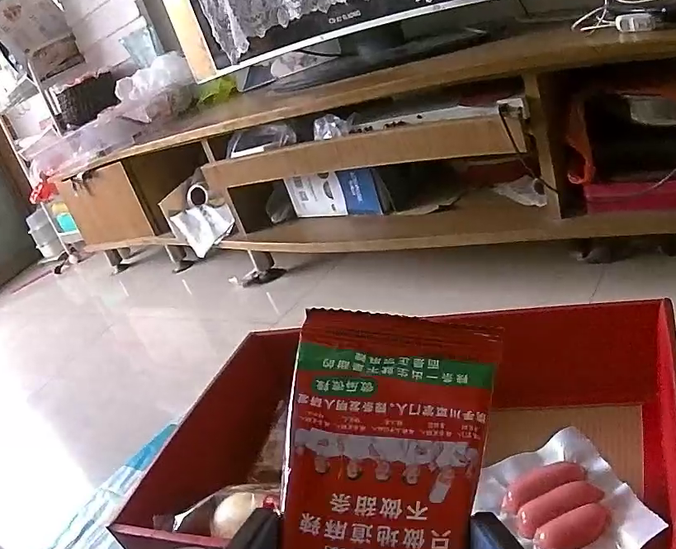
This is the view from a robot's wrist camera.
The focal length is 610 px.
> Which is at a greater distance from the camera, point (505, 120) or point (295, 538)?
Point (505, 120).
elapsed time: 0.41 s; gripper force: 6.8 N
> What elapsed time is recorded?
The recorded elapsed time is 0.41 s.
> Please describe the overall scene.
A gripper holds a packet printed with Chinese characters above an open red box, which contains pink sausage-like items on a white wrapper and a pale rounded item in clear packaging. Behind it, a long wooden television stand with cluttered shelves stands on a glossy, pale tiled floor. A screen rests on top of the stand, and assorted containers and bags are gathered at the left.
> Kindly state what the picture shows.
The picture shows a gripper holding a printed food packet over an open box in a room with a wooden television stand.
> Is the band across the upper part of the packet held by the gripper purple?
No, the band is green.
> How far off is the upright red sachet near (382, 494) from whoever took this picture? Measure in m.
~0.127 m.
